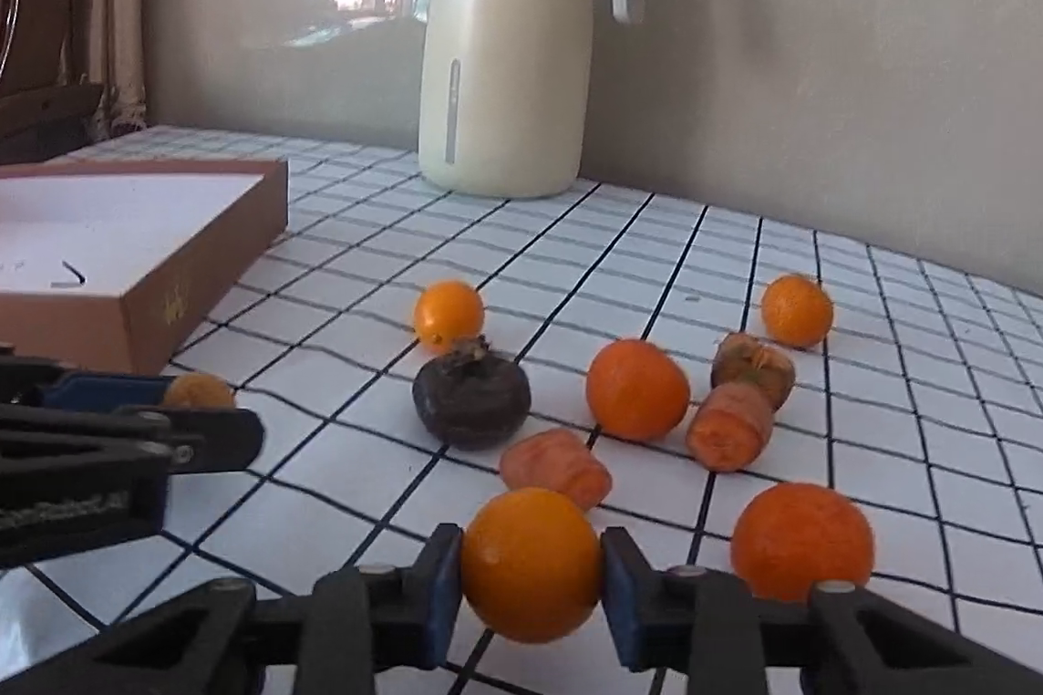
Q: For this image, determine the depth of the dark round fruit. Answer in a sentence.
A: I'd say 243 mm.
Q: Quick one: is the tangerine at x=637, y=388 under 90 mm wide?
A: yes
Q: The smooth orange at x=531, y=553 or the cream thermos jug: which one is nearer the camera? Answer in a sentence.
A: That would be the smooth orange.
Q: how far between the tangerine at x=637, y=388 and the smooth orange at x=531, y=553
Tell me briefly.
A: Close to 134 mm.
